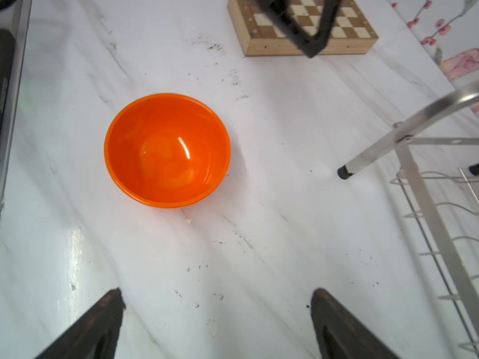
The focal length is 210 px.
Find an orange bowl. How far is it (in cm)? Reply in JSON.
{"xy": [168, 146], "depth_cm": 23.4}
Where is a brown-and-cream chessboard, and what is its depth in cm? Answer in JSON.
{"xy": [354, 37], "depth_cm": 35.5}
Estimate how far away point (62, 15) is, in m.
0.31
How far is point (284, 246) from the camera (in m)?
0.23
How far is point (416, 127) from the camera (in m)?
0.20
